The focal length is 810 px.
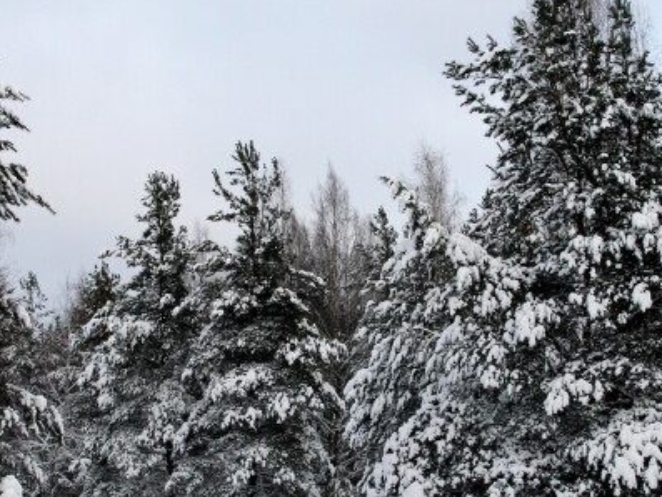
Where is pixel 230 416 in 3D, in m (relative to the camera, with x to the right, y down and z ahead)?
(-2.36, 4.00, 19.62)

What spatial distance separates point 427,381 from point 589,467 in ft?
9.97

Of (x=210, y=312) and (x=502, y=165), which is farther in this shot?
(x=210, y=312)

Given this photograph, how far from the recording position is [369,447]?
48.6ft

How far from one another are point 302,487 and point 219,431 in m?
2.96

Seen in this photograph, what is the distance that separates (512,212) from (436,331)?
2390 mm

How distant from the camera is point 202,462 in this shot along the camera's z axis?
20.5 meters

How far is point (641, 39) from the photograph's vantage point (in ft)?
55.9

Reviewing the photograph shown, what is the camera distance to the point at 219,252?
21638 mm

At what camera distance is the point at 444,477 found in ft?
40.0

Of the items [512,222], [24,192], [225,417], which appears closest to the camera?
[24,192]

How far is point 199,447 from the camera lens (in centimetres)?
2287

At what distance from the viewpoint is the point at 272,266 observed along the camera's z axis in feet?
70.2

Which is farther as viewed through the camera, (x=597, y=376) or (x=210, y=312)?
(x=210, y=312)

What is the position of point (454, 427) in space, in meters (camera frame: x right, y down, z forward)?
(1.85, 2.69, 12.00)

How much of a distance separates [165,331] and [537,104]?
559 inches

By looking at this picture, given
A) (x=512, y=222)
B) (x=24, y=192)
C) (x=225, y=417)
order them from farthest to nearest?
1. (x=225, y=417)
2. (x=512, y=222)
3. (x=24, y=192)

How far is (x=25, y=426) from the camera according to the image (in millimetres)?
10918

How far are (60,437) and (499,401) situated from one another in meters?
6.38

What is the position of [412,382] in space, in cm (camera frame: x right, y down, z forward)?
(141, 231, 1384)

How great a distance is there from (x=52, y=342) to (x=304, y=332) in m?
22.0

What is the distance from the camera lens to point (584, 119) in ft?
40.4
